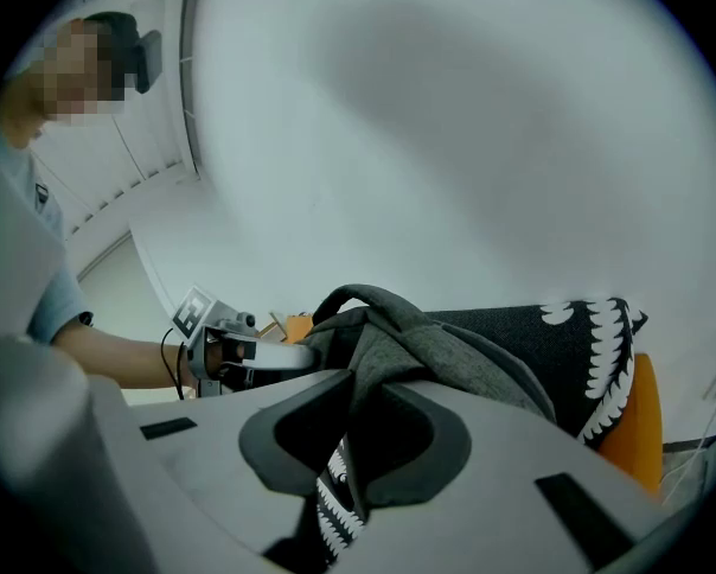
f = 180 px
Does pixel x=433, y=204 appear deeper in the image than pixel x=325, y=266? no
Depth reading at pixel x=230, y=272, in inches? ~67.9 inches
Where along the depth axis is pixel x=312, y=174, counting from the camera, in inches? ~16.2 inches
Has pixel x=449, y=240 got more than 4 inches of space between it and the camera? yes
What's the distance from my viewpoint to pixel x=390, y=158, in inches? ~10.0 inches
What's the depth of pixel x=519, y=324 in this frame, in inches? ~9.0 inches
